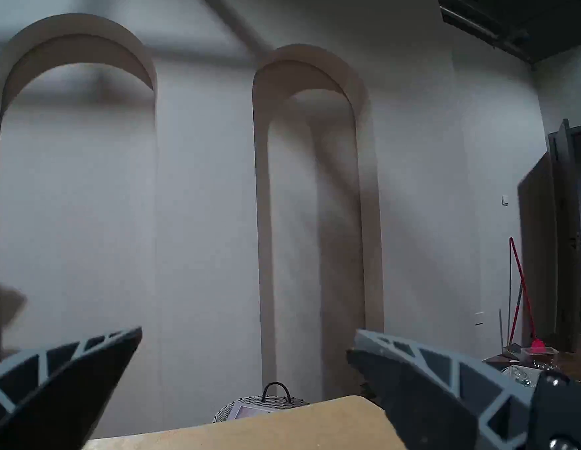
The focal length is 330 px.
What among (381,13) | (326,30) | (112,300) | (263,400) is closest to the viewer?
(263,400)

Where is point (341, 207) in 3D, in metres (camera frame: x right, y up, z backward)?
(0.331, 0.110, -2.130)

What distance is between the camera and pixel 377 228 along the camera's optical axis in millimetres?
2033

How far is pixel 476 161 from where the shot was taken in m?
2.812

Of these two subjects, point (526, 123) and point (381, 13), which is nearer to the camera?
point (381, 13)

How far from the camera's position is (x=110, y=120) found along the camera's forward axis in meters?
1.554

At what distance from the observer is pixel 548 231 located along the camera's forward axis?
329.9 cm

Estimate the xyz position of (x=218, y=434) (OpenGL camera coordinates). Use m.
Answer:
(-0.093, -0.285, -0.400)

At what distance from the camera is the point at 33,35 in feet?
4.328

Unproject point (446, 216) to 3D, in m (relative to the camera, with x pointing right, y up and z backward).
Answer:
(1.070, 0.058, -2.261)

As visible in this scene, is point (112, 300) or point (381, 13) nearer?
point (112, 300)

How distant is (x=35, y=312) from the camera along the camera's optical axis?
1.319 meters

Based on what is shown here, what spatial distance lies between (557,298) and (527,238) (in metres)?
0.831

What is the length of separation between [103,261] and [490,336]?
304.1cm

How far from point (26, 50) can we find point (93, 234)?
1.041 m

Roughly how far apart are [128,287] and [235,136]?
95.3cm

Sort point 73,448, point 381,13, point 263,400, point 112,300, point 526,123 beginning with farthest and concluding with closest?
point 526,123 > point 381,13 > point 112,300 > point 263,400 > point 73,448

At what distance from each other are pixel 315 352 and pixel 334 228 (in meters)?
0.778

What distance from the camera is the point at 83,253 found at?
1.446 meters

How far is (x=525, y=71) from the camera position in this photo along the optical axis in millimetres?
3469

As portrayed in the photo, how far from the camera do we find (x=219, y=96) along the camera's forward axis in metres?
1.633

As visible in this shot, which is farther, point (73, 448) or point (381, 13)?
point (381, 13)

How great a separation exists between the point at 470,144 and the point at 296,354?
2.282 m
